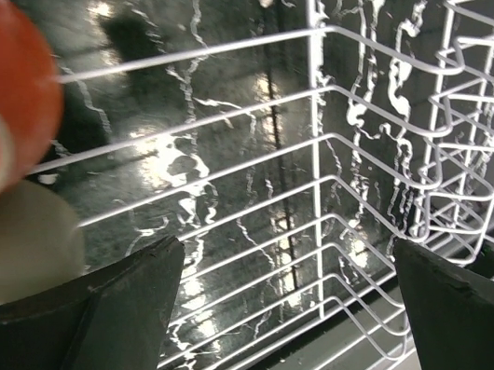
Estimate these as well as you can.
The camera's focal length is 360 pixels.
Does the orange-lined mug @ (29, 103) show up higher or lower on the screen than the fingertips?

higher

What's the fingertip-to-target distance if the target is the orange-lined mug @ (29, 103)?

9.7 centimetres

